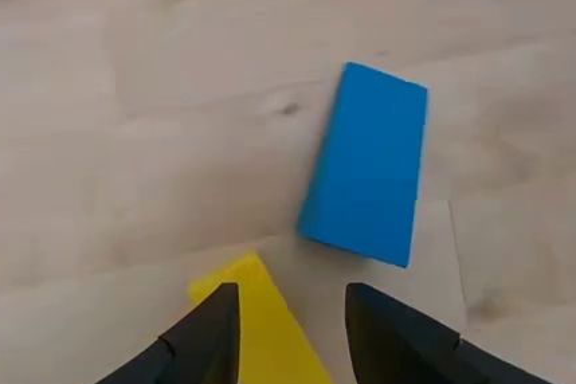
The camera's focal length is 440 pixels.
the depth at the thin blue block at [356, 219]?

12.9cm

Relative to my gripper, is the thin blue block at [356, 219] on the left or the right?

Right

